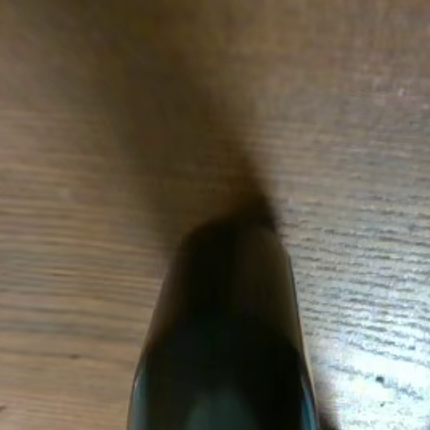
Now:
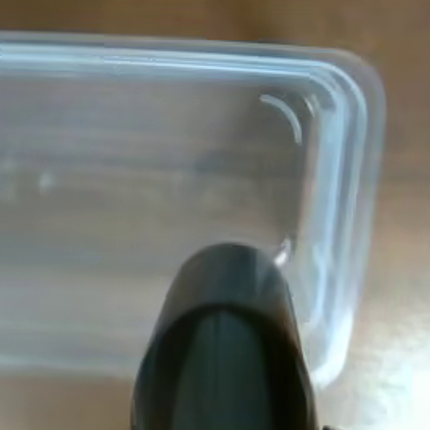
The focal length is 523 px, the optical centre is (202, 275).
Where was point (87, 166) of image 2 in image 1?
out of view
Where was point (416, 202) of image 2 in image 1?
[91, 368]
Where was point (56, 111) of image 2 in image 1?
out of view
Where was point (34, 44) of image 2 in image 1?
out of view
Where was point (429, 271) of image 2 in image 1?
out of view
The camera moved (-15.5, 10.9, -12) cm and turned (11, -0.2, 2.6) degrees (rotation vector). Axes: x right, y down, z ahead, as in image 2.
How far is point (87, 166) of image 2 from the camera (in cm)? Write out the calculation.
In image 1: out of view, so can't triangulate
Depth by eye ≈ 30.0 cm
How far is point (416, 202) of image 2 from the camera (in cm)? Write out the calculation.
In image 1: (91, 368)
Lens distortion: small
Without the rotation = (91, 368) rotated by (-11, 0.2, -2.6) degrees = (94, 482)
Disparity in x = 94 − 416 = -322 px
Pixels from centre = 94 − 202 = -108 px
Depth = (focal length × move right − pixels from centre × move ahead) / disparity = (523 × (-15.5) − (-108) × (-12)) / (-322) = (-8106.5 − 1296) / (-322) = -9402.5 / (-322) = 29.2 cm
